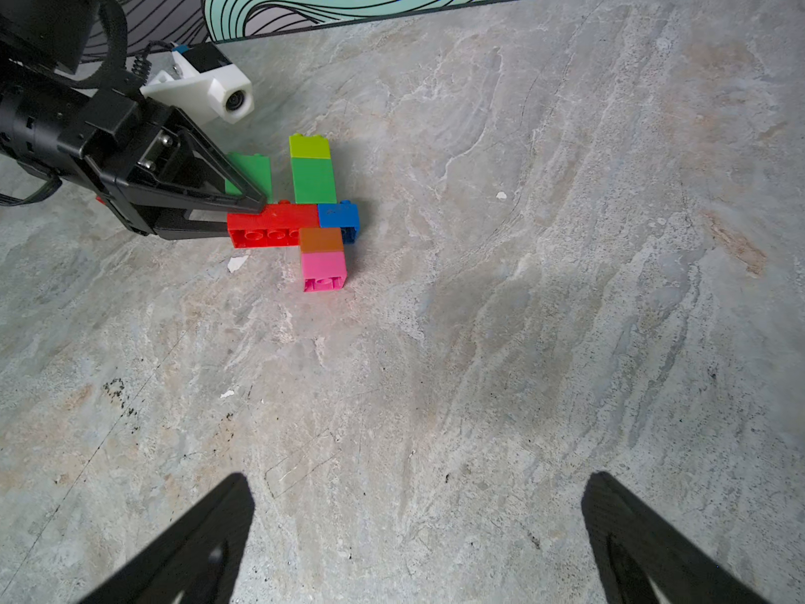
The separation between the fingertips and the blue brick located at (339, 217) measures 8.3 inches.
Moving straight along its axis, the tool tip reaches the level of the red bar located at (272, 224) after 7.3 inches.
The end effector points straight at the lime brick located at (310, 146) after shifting 3.3 inches left and 2.7 inches up.
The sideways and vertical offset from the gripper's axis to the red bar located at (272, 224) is 4.1 inches left and 0.8 inches up.
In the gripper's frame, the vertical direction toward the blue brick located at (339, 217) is up.
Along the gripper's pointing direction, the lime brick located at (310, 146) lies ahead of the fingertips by 9.4 inches.
